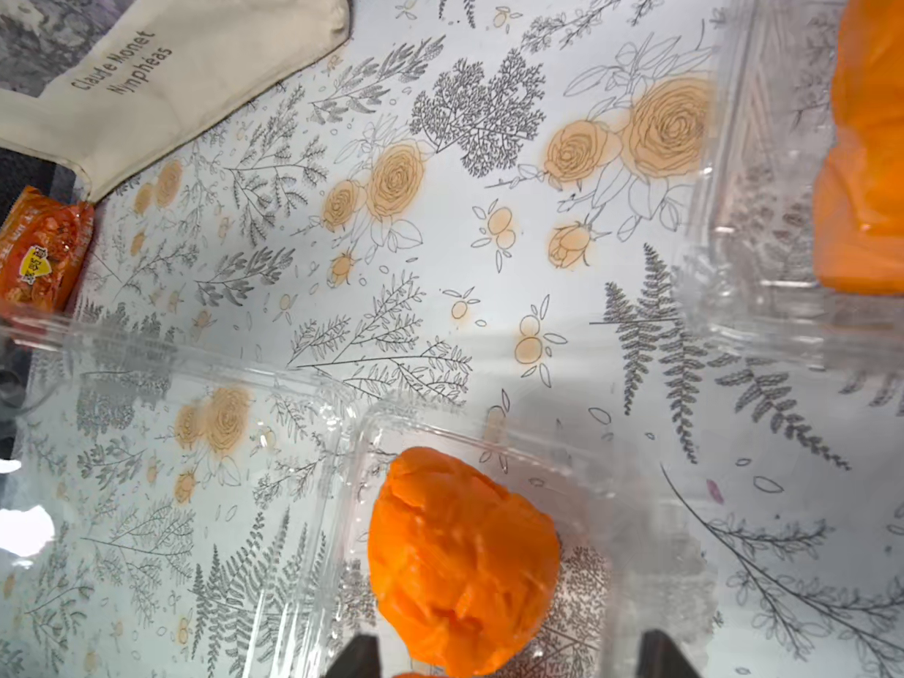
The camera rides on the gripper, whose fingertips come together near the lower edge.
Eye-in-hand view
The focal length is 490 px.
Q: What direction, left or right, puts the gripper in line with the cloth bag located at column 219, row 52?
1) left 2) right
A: 1
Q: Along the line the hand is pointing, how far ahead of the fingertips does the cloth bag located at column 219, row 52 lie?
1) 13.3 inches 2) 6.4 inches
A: 1
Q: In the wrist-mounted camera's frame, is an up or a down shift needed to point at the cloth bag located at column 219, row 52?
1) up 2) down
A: 1
